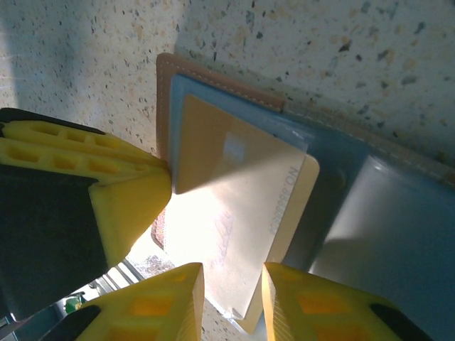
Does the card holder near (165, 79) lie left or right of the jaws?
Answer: left
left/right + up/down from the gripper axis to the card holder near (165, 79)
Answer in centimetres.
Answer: 2.8 to the left, then 5.6 up
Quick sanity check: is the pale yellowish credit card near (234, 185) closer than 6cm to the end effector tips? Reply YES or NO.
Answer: YES
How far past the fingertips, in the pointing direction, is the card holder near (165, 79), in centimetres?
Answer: 5.2
